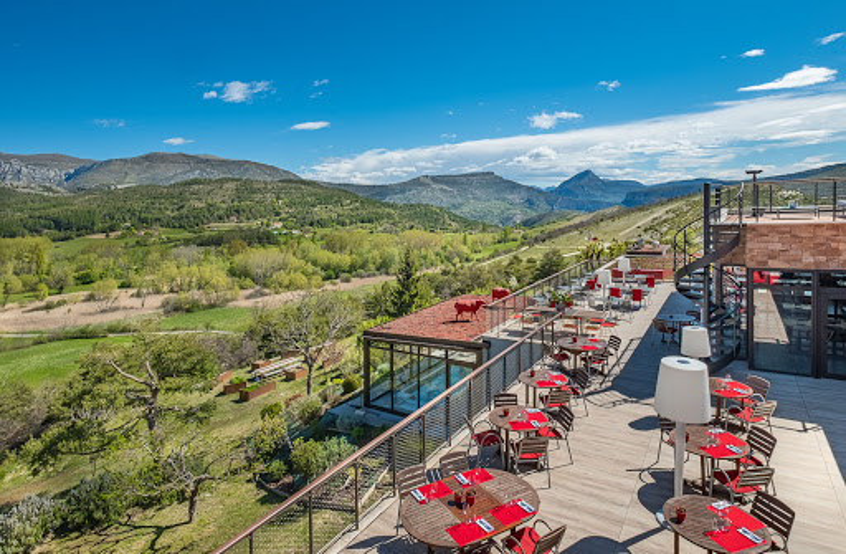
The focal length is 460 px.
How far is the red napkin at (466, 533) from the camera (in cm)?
413.1
